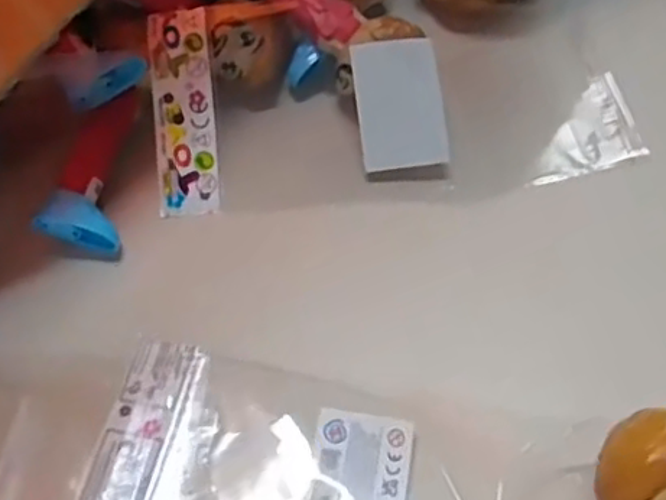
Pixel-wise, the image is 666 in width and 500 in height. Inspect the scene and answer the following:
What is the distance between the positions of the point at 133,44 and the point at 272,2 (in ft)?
0.23

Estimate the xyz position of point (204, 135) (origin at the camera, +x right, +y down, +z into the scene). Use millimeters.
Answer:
(-62, -56, 391)

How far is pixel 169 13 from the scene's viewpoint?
1.274 ft

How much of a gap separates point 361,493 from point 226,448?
5.8 centimetres

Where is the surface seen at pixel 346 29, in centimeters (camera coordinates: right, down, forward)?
(0.7, -10.8, 39.1)

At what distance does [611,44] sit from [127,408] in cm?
30.0

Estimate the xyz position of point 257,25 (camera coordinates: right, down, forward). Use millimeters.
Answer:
(-36, -110, 393)

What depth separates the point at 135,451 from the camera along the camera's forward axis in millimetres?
336

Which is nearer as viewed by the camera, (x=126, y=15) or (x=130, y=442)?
(x=130, y=442)

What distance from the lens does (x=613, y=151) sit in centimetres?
38.7

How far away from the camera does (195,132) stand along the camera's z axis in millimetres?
391

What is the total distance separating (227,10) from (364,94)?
0.256 ft

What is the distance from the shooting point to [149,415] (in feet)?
1.12

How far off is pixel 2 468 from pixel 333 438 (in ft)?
0.45

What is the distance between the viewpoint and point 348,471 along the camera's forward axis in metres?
0.32

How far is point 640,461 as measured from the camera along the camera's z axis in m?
0.27

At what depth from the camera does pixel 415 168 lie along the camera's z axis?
0.39m

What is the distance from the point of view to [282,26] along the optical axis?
0.41 m

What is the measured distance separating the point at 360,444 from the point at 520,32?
0.23m
